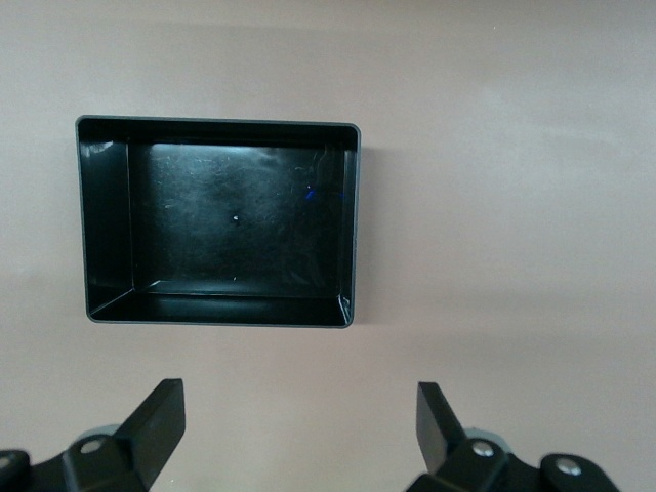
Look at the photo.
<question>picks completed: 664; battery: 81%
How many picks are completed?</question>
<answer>664 picks</answer>
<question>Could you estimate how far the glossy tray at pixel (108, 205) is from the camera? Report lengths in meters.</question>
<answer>roughly 0.504 m</answer>
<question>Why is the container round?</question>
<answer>It isn't; it's rectangular.</answer>
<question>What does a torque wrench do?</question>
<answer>It tightens a bolt or nut to a chosen torque so that it isn't too loose or too tight.</answer>
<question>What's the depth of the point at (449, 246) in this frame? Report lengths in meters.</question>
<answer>roughly 0.566 m</answer>
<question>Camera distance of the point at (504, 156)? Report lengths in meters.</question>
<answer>roughly 0.551 m</answer>
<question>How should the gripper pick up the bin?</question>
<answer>Pinch one of its side walls at the rim, with one finger inside and one outside, and lift slowly to keep it from tipping.</answer>
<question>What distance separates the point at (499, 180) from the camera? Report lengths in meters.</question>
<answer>roughly 0.555 m</answer>
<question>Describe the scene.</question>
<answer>A black rectangular container sits on a plain, pale beige surface, seen from above. Two dark gripper fingers with metal screws reach in from the bottom edge of the photo.</answer>
